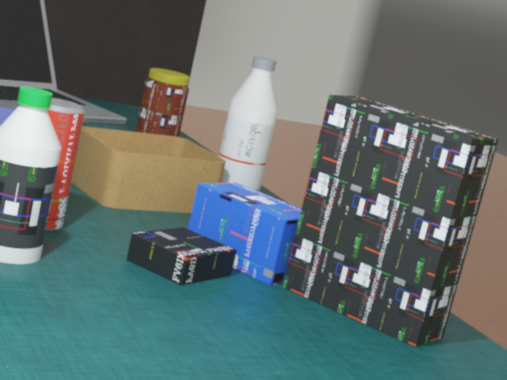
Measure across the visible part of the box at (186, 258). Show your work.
Real size ≈ 10.9 cm
Edge pixels: (131, 234), (228, 276)
Size in pixels = √((228 − 131)² + (276 − 234)²) = 106 px
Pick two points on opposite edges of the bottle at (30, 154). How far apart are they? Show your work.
Real size ≈ 16.3 cm
Edge pixels: (30, 88), (30, 262)
Size in pixels = 262 − 88 = 174 px
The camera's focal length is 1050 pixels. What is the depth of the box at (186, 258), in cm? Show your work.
Depth = focal length × real size ÷ size in pixels = 1050 × 10.9 ÷ 106 = 108.0 cm
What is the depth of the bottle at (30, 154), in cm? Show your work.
Depth = focal length × real size ÷ size in pixels = 1050 × 16.3 ÷ 174 = 98.4 cm
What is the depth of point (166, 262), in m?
1.03
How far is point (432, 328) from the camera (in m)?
1.02
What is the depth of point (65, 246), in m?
1.06
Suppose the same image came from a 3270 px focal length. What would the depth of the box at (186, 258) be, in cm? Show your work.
Depth = focal length × real size ÷ size in pixels = 3270 × 10.9 ÷ 106 = 336.3 cm
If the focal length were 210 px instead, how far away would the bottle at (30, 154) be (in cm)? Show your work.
Depth = focal length × real size ÷ size in pixels = 210 × 16.3 ÷ 174 = 19.7 cm
